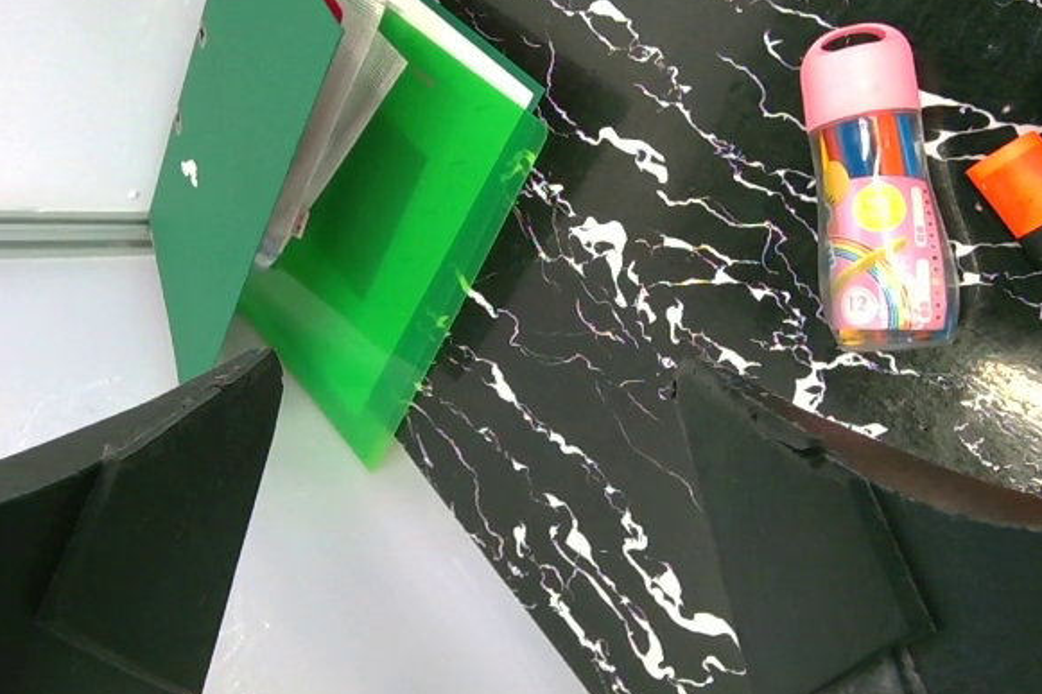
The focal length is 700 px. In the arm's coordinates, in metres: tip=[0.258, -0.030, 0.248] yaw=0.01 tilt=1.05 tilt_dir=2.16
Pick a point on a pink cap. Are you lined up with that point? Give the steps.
Pink cap: pixel (861, 78)
Where the gripper would land if it went straight down: (836, 305)
Error right in the image ≈ 0.018 m
Error up in the image ≈ 0.095 m
Image right, in the arm's axes = (cos(yaw), sin(yaw)) = (cos(0.01), sin(0.01)) = (1.000, 0.010)
Image up, in the arm's axes = (-sin(yaw), cos(yaw)) = (-0.010, 1.000)
Move = error right × image right + error up × image up = 0.018 × (1.000, 0.010) + 0.095 × (-0.010, 1.000) = (0.017, 0.095) m
Goal = tip + move = (0.258, -0.030) + (0.017, 0.095) = (0.275, 0.065) m
Distance to move = √(0.017² + 0.095²) = 0.097 m
Lined up (within 0.02 m)? 0.097 ≥ 0.02, so no
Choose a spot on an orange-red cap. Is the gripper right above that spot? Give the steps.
Orange-red cap: pixel (1015, 176)
Where the gripper would land if it went straight down: (836, 305)
Error right in the image ≈ 0.068 m
Error up in the image ≈ 0.055 m
Image right, in the arm's axes = (cos(yaw), sin(yaw)) = (cos(0.01), sin(0.01)) = (1.000, 0.010)
Image up, in the arm's axes = (-sin(yaw), cos(yaw)) = (-0.010, 1.000)
Move = error right × image right + error up × image up = 0.068 × (1.000, 0.010) + 0.055 × (-0.010, 1.000) = (0.067, 0.056) m
Goal = tip + move = (0.258, -0.030) + (0.067, 0.056) = (0.325, 0.026) m
Distance to move = √(0.067² + 0.056²) = 0.087 m
Lined up (within 0.02 m)? 0.087 ≥ 0.02, so no
